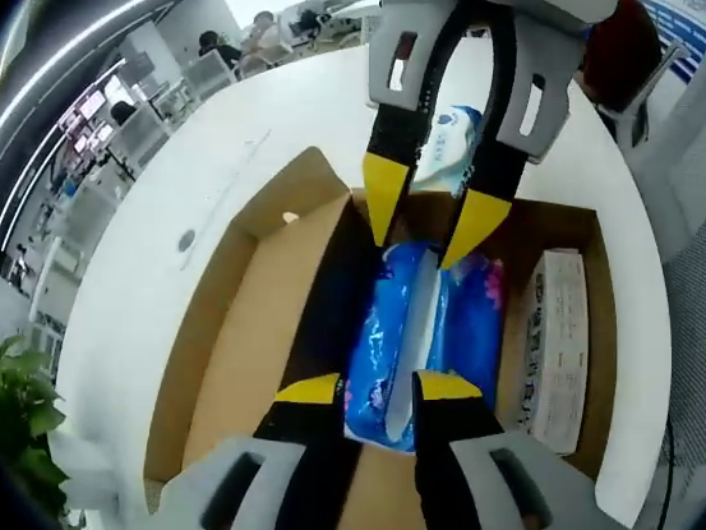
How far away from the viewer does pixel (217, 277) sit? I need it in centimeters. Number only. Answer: 24.5
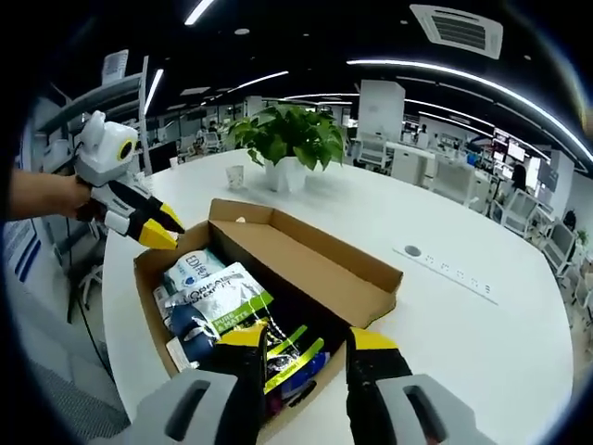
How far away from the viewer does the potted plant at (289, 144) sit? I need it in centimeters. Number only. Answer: 53.2
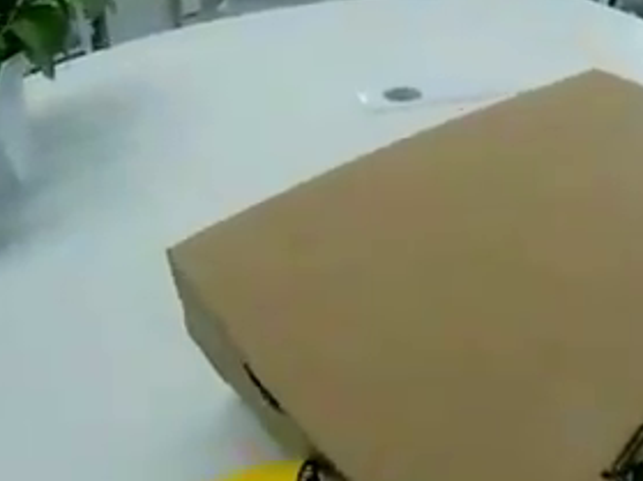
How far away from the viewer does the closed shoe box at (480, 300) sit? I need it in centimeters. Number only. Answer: 13.1
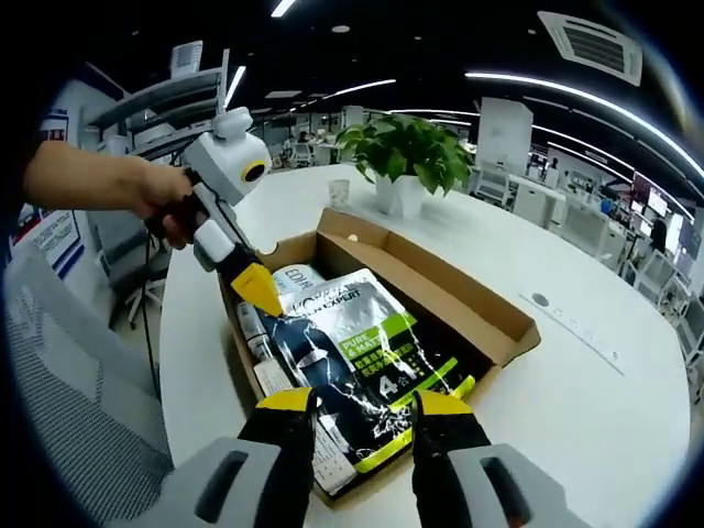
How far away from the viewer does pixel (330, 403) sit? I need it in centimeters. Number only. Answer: 14.2
